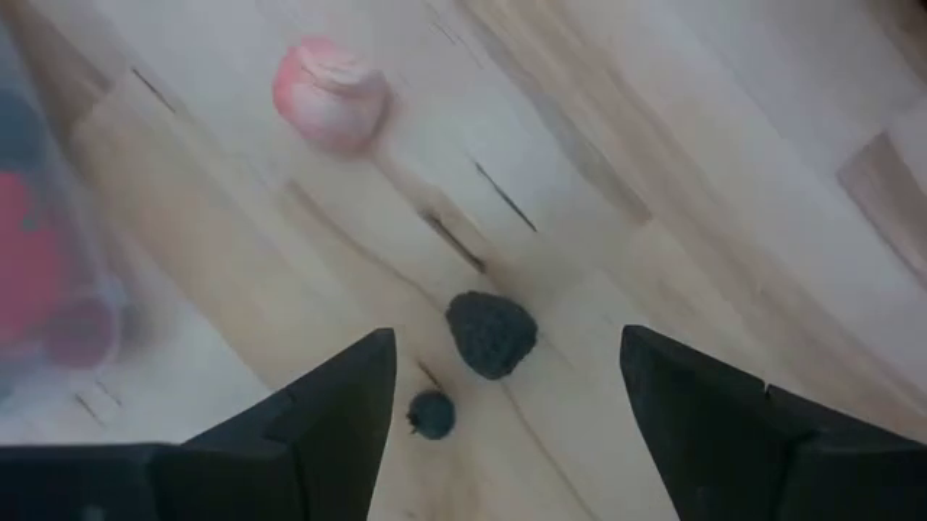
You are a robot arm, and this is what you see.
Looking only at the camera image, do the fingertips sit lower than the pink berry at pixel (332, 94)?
yes
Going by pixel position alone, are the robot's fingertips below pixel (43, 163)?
yes
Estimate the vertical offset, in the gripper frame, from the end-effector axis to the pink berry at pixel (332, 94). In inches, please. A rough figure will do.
2 inches up
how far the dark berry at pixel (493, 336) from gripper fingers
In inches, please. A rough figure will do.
1 inch
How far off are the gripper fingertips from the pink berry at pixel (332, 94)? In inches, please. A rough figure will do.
3 inches
